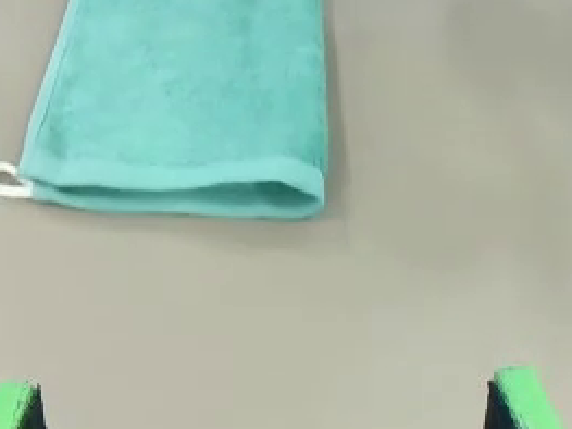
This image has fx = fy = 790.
[INFO] direct distance the spot at column 366, row 20–the mint green towel @ column 192, row 35: 12.1 cm
[INFO] the mint green towel @ column 192, row 35 z distance from camera: 50.0 cm
[INFO] the spot at column 479, row 305 z distance from camera: 40.6 cm
